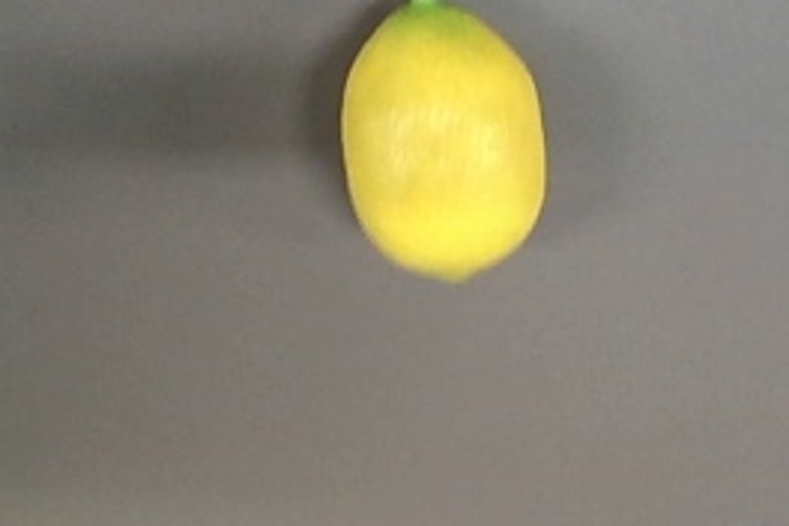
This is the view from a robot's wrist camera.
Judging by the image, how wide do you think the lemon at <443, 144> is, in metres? 0.059 m
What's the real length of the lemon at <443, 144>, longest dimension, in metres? 0.083 m
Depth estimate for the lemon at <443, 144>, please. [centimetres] 32.9 cm
